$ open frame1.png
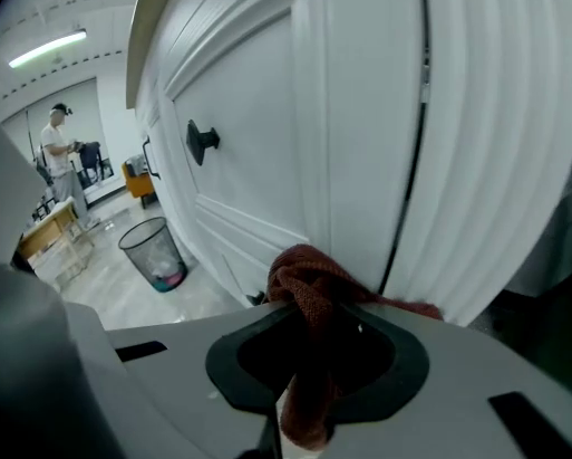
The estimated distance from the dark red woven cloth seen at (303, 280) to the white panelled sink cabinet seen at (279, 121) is 9.2 cm.
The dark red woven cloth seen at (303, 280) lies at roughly 10.3 cm from the camera.
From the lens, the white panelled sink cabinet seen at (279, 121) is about 7.6 cm away.
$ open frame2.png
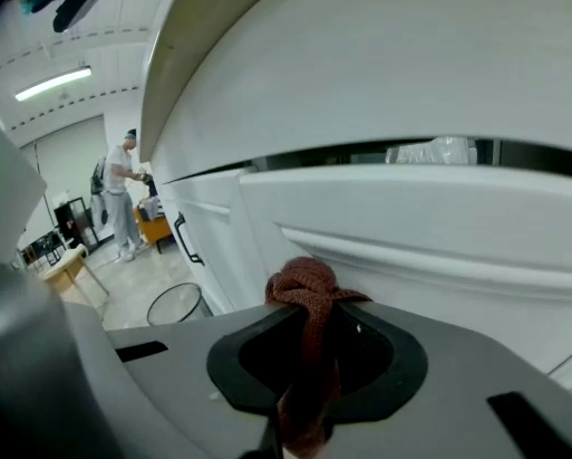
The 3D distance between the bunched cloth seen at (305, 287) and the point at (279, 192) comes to 5.9 cm.
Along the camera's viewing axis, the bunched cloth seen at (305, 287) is 10.2 cm out.
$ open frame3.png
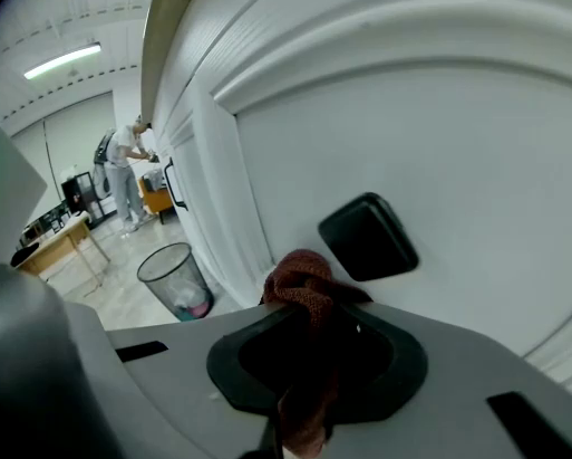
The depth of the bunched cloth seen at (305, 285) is 10.2 cm.
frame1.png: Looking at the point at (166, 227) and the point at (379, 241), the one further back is the point at (166, 227).
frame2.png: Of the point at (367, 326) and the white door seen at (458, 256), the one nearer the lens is the white door seen at (458, 256).
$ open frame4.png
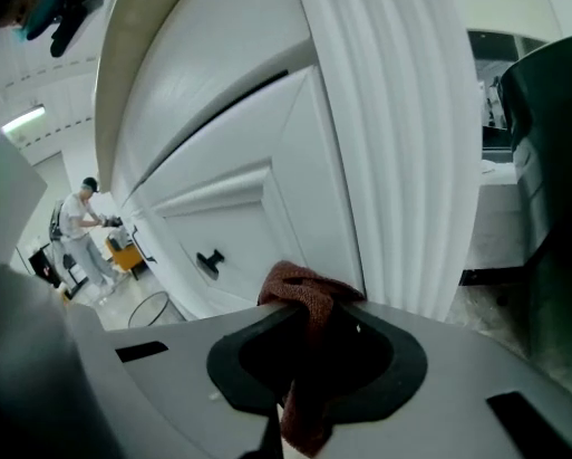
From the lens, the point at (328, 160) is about 5.8 cm away.
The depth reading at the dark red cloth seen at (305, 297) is 9.8 cm.
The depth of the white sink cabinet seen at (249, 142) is 7.0 cm.
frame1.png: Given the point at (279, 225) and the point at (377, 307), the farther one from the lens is the point at (279, 225).
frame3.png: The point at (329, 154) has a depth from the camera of 6.2 cm.
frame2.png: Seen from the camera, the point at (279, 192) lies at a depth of 8.4 cm.
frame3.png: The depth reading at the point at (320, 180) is 7.2 cm.
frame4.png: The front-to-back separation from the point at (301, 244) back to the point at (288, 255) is 2.3 cm.
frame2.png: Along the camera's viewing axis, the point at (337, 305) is 9.1 cm out.
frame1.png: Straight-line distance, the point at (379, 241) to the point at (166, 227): 80.3 cm.
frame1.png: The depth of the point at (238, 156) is 11.6 cm.
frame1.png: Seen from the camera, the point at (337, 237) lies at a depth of 8.5 cm.
